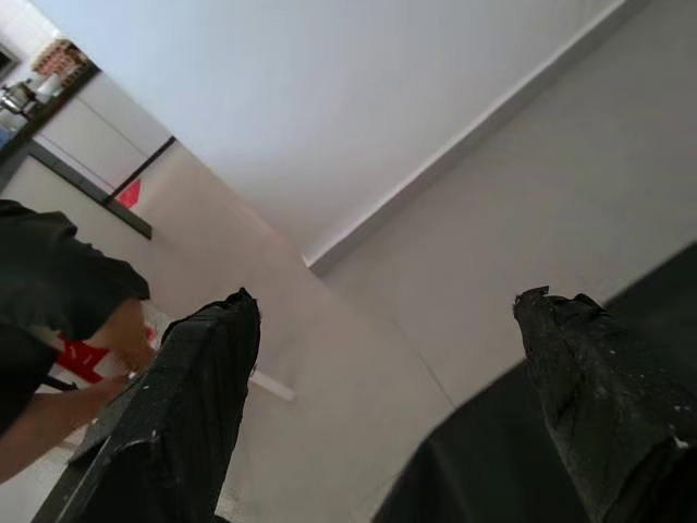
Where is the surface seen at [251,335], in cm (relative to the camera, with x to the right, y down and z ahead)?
(-2.2, 1.7, 9.9)

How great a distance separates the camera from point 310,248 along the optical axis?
52.31 inches

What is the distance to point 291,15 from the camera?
3.151 feet

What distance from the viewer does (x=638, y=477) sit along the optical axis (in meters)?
0.06

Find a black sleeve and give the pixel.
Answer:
(53, 284)

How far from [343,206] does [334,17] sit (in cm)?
48.9

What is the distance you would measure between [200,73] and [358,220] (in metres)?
0.58

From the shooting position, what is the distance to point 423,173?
4.299 ft

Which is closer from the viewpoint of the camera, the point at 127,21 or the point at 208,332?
the point at 208,332

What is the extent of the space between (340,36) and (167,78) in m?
0.40

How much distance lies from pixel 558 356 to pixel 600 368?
0.45 inches

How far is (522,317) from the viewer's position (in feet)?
0.33

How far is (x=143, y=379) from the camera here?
0.220ft

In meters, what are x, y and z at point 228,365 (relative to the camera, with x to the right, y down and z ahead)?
(-0.023, 0.020, 0.083)

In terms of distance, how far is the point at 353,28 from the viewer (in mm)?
1018

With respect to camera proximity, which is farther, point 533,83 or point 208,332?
point 533,83

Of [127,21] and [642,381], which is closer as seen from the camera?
[642,381]

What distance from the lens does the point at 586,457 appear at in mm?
75
